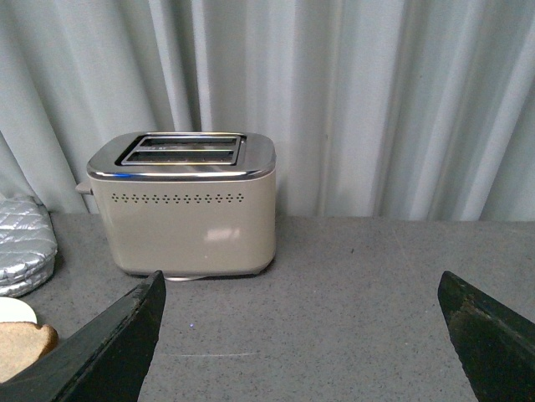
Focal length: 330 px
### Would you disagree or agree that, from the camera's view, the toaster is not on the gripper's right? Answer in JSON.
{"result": "agree"}

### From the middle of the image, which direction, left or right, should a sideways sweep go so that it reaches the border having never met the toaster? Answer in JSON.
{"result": "right"}

